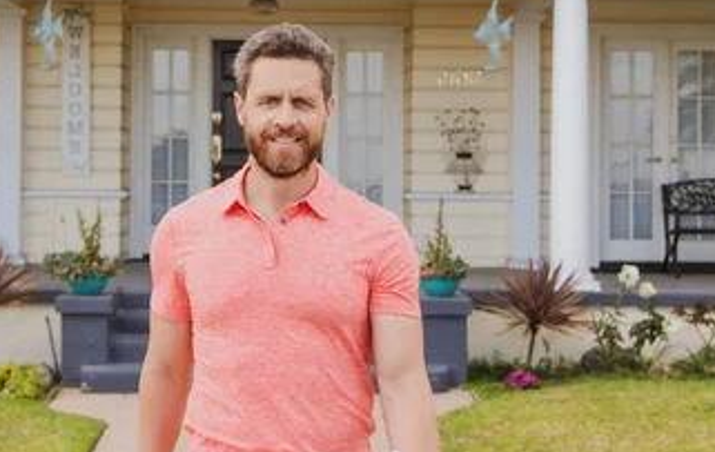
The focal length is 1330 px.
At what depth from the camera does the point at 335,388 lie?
2.59 metres

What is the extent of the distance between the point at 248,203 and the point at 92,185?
1011 centimetres

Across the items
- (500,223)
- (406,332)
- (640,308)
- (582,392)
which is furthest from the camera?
(500,223)

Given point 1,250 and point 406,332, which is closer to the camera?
point 406,332

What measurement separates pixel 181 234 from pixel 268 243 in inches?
8.2

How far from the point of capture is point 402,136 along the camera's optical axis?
1317 centimetres

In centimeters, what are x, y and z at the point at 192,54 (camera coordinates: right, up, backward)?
(-164, 170, -1312)

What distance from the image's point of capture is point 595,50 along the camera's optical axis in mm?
13265

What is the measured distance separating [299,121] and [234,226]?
0.25 meters

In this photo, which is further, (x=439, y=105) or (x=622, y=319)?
(x=439, y=105)

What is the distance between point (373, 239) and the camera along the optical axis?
105 inches

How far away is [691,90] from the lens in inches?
527

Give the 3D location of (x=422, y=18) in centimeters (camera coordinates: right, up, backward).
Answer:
(62, 200, -1284)

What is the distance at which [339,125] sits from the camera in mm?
13235

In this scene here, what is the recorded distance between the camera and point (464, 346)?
9.72 meters

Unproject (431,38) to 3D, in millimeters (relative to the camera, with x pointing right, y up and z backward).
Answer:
(706, 1803, -12854)

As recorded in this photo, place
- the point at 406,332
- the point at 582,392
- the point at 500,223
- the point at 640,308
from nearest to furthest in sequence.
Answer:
1. the point at 406,332
2. the point at 582,392
3. the point at 640,308
4. the point at 500,223

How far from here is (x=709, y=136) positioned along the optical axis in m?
13.4

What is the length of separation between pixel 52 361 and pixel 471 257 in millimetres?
4446

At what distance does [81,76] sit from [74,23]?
507 mm

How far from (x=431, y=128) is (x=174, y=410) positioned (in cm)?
1019

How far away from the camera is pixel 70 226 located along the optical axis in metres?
12.5

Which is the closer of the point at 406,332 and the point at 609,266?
the point at 406,332
